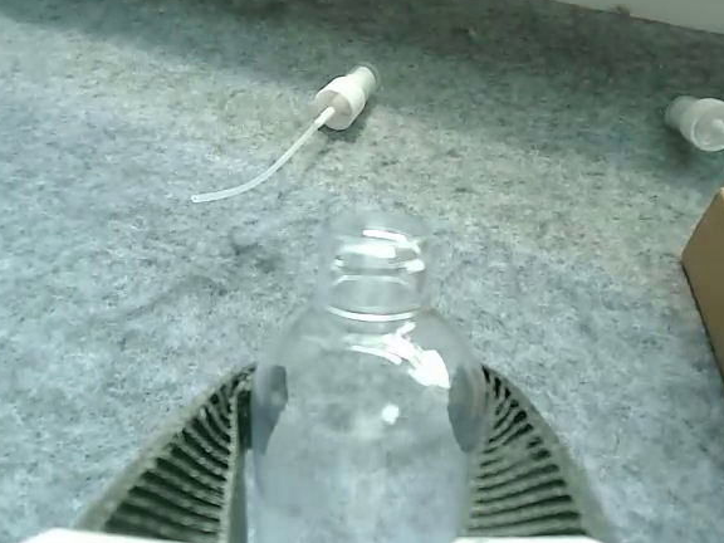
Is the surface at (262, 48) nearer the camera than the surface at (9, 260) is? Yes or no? No.
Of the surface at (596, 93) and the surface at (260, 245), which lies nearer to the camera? The surface at (260, 245).
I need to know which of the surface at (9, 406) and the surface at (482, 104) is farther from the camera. The surface at (482, 104).
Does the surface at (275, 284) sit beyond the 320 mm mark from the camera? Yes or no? No.
